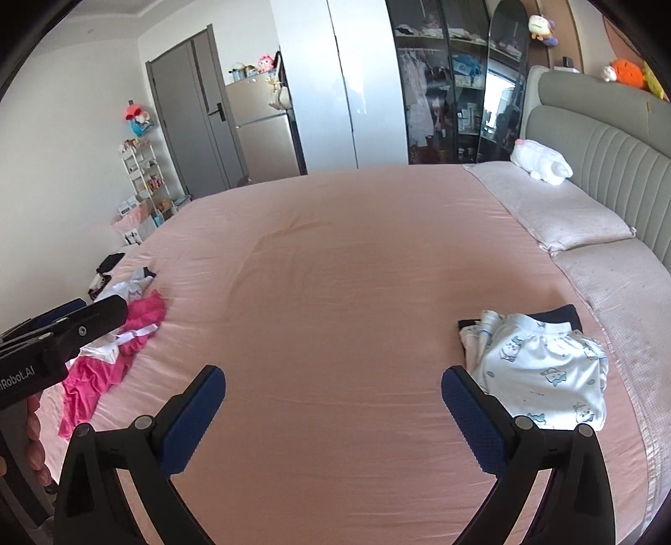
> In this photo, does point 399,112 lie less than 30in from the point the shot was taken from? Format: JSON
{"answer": false}
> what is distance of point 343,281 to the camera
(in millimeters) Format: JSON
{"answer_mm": 525}
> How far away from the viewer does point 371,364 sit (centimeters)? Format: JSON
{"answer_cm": 37.3}
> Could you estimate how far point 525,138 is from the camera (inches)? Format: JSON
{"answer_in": 33.6}
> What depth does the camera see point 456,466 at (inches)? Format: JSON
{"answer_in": 9.3}
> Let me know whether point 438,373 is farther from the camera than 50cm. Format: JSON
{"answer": false}
